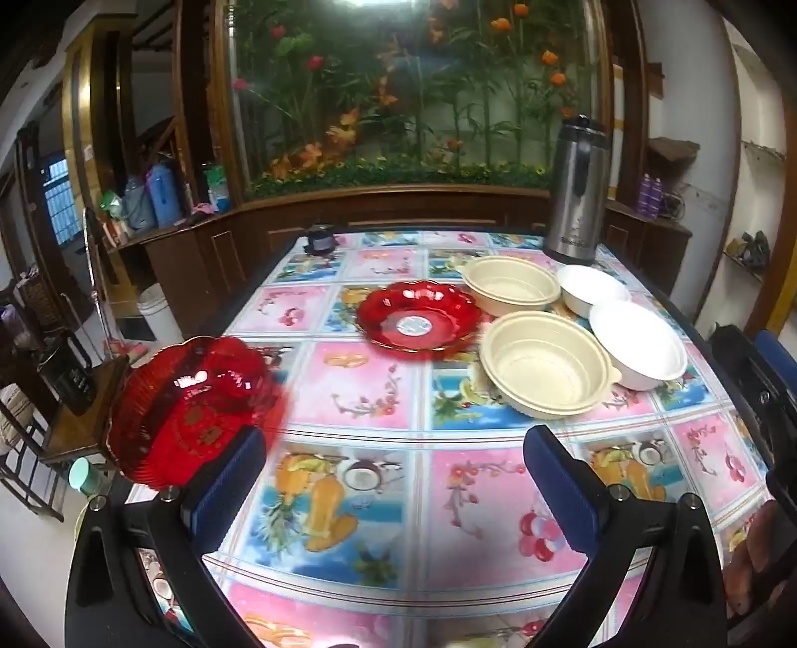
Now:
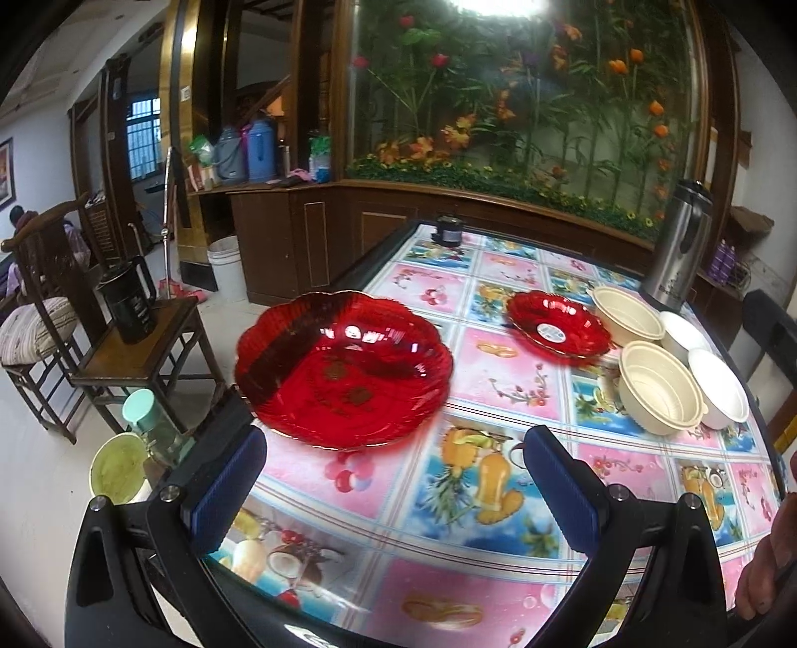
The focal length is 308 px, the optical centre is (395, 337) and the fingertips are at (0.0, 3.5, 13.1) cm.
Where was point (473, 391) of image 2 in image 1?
[313, 412]
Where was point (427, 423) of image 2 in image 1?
[266, 453]
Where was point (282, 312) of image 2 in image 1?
[143, 372]
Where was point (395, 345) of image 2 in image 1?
[232, 382]
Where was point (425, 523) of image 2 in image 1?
[258, 551]
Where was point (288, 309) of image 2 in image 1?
[148, 368]
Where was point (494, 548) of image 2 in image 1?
[322, 576]
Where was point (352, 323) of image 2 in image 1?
[200, 368]
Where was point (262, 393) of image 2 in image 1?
[138, 449]
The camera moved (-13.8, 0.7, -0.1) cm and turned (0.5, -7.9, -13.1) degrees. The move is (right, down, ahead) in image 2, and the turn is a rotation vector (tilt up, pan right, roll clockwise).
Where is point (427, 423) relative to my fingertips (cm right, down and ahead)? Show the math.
In image 1: (266, 453)
Lens distortion: too large to triangulate
Depth ~ 27.3 cm
Right of the camera ~ 3.0 cm
Down from the camera ~ 7.9 cm
Offset = (right, down, depth) - fingertips = (3.0, 7.9, 27.3) - (0.0, 3.5, 13.1) = (3.0, 4.4, 14.2) cm
Between the fingers? no
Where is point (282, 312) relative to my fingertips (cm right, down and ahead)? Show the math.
In image 1: (143, 372)
Lens distortion: too large to triangulate
Depth ~ 30.6 cm
Right of the camera ~ -11.8 cm
Down from the camera ~ -2.6 cm
Offset = (right, down, depth) - fingertips = (-11.8, -2.6, 30.6) - (0.0, 3.5, 13.1) = (-11.8, -6.1, 17.5) cm
Between the fingers? no
